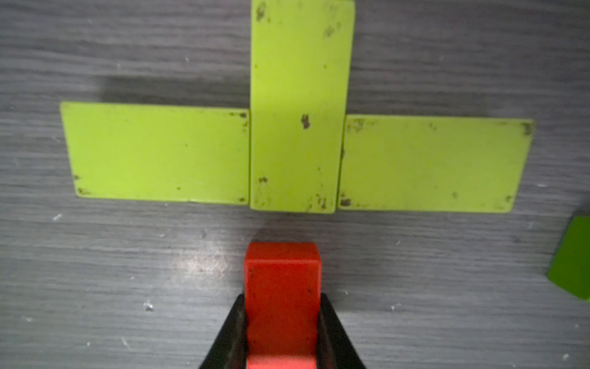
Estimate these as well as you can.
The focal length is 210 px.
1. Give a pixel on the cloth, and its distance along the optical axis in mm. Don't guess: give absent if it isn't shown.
absent
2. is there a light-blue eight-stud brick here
no
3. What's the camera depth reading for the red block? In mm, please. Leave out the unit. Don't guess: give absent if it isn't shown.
75
